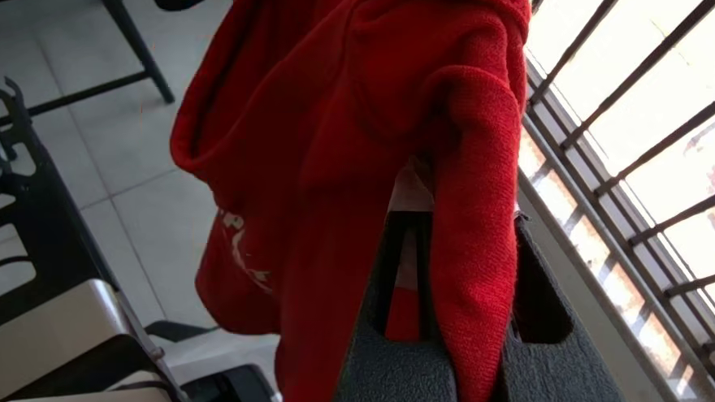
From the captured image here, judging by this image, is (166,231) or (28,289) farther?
(166,231)

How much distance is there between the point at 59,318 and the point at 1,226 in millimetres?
110

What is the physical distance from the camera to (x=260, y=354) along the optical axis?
102.9 centimetres

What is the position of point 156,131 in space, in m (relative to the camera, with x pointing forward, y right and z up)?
(1.448, -0.526, 0.186)

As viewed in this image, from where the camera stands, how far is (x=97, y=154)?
4.628 ft

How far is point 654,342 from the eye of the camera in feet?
3.351

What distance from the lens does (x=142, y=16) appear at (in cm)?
160.4

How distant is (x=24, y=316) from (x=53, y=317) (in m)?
0.022

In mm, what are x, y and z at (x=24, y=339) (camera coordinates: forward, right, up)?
(436, -259, -108)

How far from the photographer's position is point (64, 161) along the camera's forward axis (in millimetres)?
1404

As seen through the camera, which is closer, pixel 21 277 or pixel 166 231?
pixel 21 277

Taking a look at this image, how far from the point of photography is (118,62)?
4.779ft

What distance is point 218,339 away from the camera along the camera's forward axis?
3.467 feet

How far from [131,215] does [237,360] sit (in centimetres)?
53.6

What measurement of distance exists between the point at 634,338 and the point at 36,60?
1599mm

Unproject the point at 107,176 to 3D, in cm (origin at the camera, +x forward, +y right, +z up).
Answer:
(138.5, -62.3, 6.2)

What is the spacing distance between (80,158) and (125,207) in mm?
189

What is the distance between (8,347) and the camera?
434 mm

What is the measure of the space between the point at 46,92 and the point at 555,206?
1291 millimetres

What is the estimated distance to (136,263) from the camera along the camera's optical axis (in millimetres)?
1295
